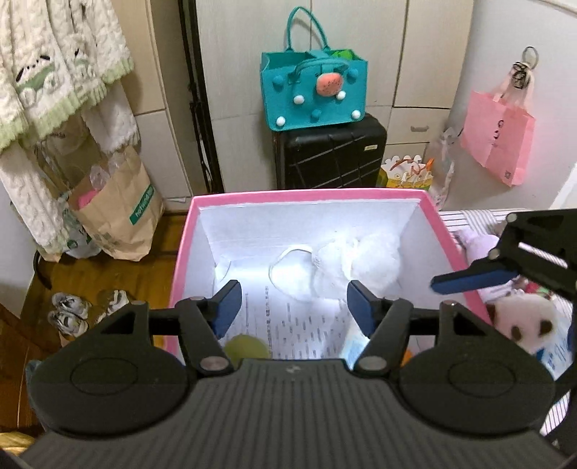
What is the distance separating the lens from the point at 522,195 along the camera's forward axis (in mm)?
711

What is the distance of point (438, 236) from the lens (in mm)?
204

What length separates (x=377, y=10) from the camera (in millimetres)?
661

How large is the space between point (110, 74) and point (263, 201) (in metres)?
0.762

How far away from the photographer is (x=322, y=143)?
0.764 m

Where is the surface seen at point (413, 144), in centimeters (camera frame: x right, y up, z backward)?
(57.3, 37.0, -114.1)

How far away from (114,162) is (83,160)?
10.56 inches

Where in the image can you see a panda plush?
(519, 323)

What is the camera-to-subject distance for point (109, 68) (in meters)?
0.564

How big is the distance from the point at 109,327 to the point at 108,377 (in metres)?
0.031

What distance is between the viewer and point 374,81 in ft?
2.873

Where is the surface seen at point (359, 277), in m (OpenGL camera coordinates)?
(0.061, -0.049, -0.234)

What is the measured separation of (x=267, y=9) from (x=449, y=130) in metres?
0.931

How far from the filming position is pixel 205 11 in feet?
1.893

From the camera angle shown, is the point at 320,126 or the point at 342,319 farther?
the point at 320,126

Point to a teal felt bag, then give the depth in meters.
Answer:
(314,94), 0.682 meters

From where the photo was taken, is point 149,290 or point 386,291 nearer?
point 386,291

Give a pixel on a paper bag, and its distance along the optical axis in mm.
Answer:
(115, 213), 758 mm

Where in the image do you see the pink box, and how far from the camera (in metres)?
(307, 195), 0.224 metres

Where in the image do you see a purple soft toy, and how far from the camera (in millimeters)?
(476, 242), 293 millimeters

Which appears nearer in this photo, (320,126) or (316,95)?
(316,95)

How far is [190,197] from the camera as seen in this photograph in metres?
1.216

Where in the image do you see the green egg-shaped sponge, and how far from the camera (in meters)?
[247,346], 0.221 meters
